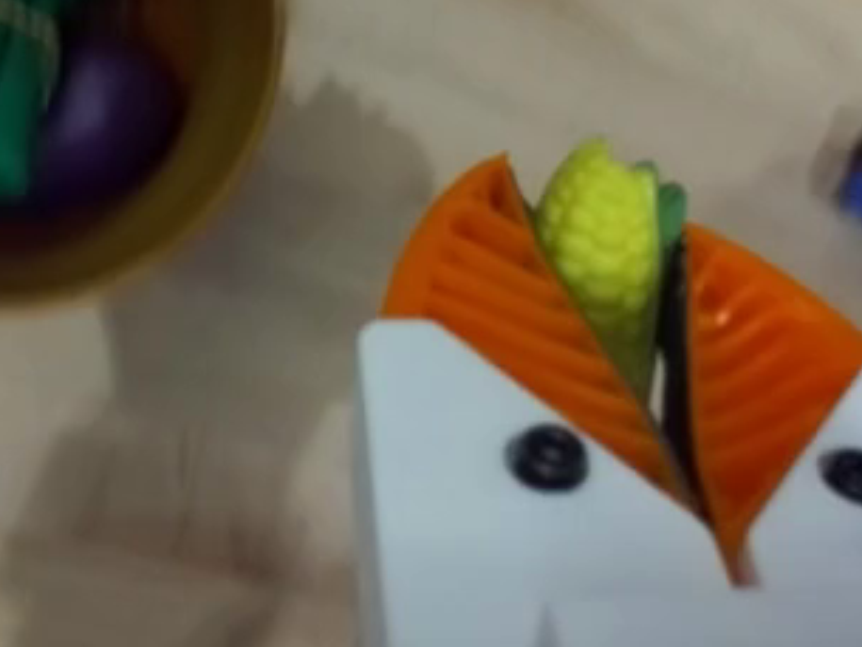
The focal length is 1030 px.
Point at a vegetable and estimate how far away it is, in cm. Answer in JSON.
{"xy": [111, 117], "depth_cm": 30.6}
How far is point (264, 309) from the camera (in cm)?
36.3
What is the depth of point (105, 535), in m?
0.342
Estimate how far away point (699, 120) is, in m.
0.421
